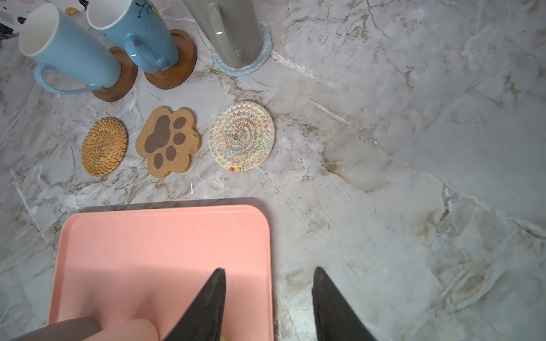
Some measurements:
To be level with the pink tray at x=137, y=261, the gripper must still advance six inches.
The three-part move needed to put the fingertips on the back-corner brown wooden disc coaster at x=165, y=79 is seven inches to the left, three inches up and twelve inches forward.
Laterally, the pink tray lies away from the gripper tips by eight inches to the left.
